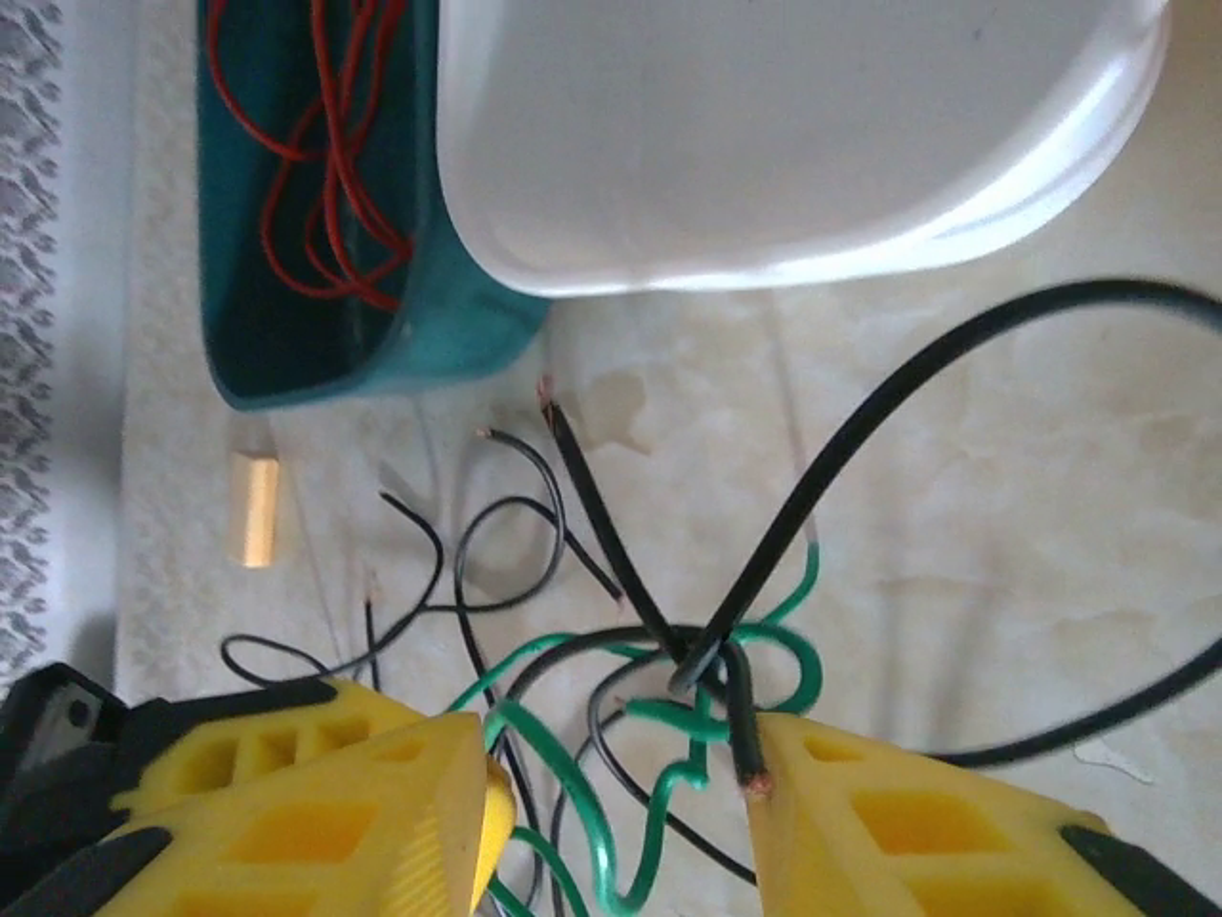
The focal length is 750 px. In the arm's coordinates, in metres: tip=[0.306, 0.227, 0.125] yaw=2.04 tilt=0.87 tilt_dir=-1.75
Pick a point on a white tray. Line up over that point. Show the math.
White tray: pixel (764, 134)
Going straight down, the gripper lands at: (943, 624)
Gap right in the picture ≈ -0.043 m
Gap up in the picture ≈ 0.130 m
Picture right, in the arm's axes = (cos(yaw), sin(yaw)) = (cos(2.04), sin(2.04)) = (-0.452, 0.892)
Picture up, in the arm's axes = (-sin(yaw), cos(yaw)) = (-0.892, -0.452)
Move = gap right · picture right + gap up · picture up = -0.043 · (-0.452, 0.892) + 0.130 · (-0.892, -0.452) = (-0.097, -0.097) m
Goal = tip + move = (0.306, 0.227) + (-0.097, -0.097) = (0.209, 0.130) m
Length of the move = √((-0.097)² + (-0.097)²) = 0.137 m
Already lined up (within 0.02 m)? 0.137 ≥ 0.02, so no
